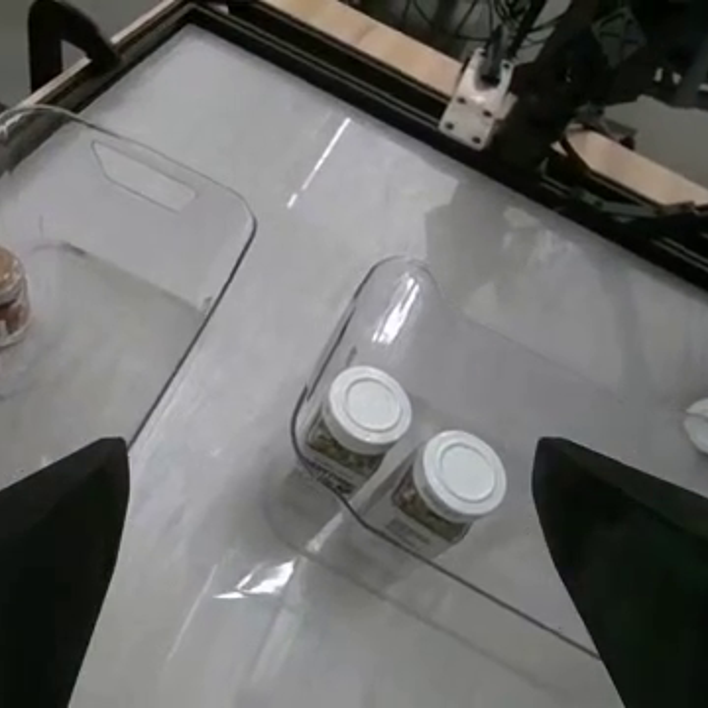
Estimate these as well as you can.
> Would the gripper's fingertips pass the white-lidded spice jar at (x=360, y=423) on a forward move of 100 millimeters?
no
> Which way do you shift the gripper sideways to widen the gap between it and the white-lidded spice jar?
left
